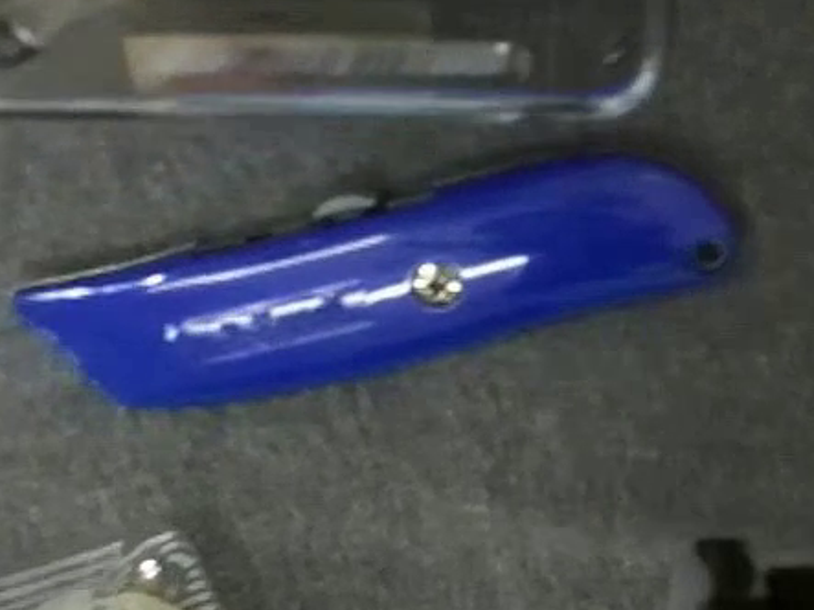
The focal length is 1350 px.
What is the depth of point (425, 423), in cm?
28.9
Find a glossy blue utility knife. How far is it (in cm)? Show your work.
Position in the image: (384, 280)
Edges: (73, 361), (721, 204)
Size in pixels = sqrt((721 - 73)**2 + (361 - 204)**2) = 667 px
Actual size ~ 13.3 cm
Depth = focal length * actual size / size in pixels = 1350 * 13.3 / 667 = 26.9 cm
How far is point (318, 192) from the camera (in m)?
0.266
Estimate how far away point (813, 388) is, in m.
0.286
